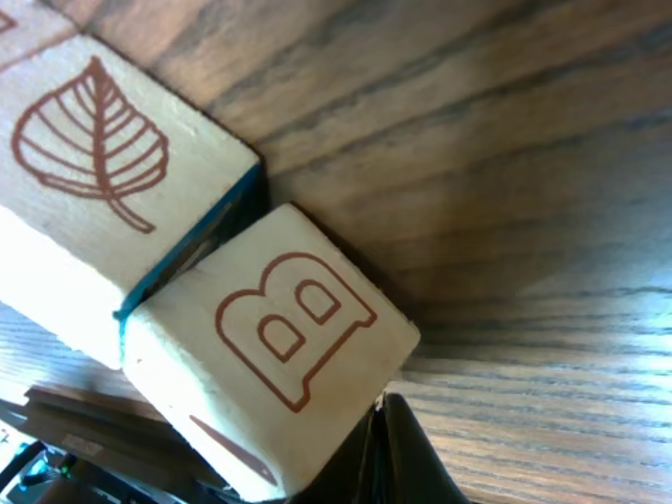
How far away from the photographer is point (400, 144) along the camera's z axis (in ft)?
0.185

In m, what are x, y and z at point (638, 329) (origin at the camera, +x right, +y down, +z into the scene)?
(0.042, 0.011, 0.059)

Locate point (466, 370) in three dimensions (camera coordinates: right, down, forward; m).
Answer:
(0.025, 0.022, 0.085)

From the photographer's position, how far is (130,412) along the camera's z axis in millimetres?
272

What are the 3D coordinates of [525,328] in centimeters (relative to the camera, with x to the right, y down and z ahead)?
(3.0, 1.2, 6.9)

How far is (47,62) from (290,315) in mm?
48

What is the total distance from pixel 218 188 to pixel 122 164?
0.50 inches

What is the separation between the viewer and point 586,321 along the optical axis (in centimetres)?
6.2

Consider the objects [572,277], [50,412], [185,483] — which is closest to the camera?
[572,277]

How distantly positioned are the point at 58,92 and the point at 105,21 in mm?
12

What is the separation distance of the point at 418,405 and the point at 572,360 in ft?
0.141

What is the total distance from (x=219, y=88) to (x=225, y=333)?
33 millimetres

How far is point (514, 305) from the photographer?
6.7 centimetres

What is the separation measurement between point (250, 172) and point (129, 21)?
0.025 m

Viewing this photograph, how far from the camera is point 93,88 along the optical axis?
0.217ft

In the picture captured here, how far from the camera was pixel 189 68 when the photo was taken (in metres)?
0.064

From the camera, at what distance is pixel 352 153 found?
2.40 inches

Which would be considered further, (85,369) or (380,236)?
(85,369)

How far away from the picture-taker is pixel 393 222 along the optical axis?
66 millimetres

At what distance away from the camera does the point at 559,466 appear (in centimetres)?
9.5

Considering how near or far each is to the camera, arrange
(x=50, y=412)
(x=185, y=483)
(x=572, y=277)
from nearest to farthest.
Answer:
(x=572, y=277) → (x=185, y=483) → (x=50, y=412)

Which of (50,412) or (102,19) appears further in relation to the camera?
(50,412)

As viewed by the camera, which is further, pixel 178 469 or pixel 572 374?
pixel 178 469
